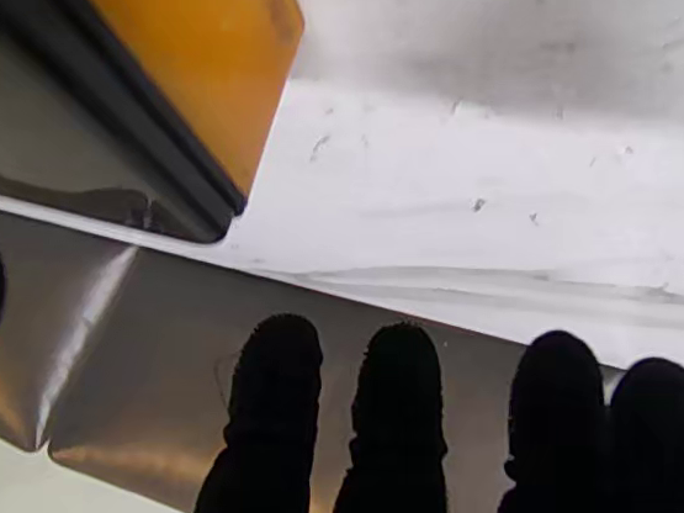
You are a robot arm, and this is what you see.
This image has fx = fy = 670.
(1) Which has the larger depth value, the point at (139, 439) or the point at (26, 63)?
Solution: The point at (139, 439), it's more distant.
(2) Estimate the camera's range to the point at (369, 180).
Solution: Roughly 29.9 centimetres.
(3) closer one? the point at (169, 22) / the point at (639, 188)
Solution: The point at (169, 22) is nearer the lens.
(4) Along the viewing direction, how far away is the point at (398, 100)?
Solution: 23.2 centimetres.
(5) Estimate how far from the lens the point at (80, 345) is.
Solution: Close to 53.5 centimetres.
